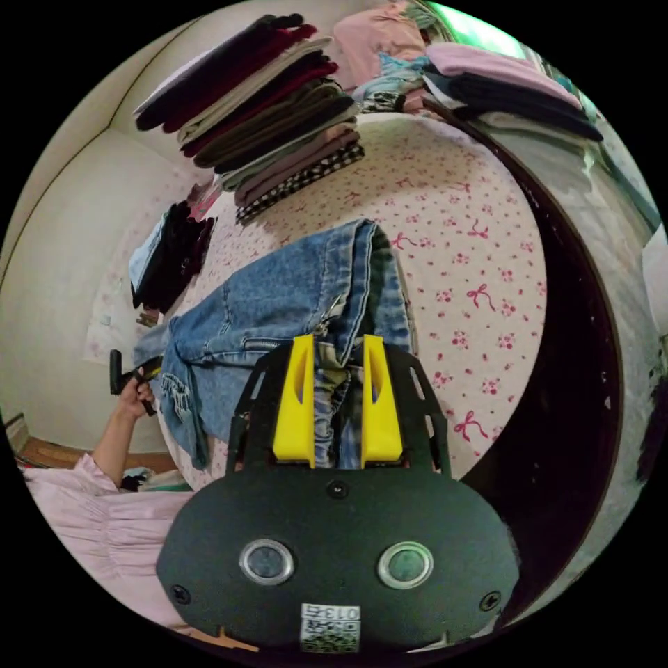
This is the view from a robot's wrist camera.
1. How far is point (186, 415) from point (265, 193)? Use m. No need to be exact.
0.63 m
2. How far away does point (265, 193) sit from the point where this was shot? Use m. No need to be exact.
0.46 m
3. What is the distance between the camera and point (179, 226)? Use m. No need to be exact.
0.57 m
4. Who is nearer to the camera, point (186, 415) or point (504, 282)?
point (504, 282)
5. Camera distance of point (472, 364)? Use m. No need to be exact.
0.19 m
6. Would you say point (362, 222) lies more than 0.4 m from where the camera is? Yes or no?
no
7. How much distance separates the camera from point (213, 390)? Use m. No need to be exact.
0.34 m
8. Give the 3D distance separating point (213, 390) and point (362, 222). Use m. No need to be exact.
0.40 m
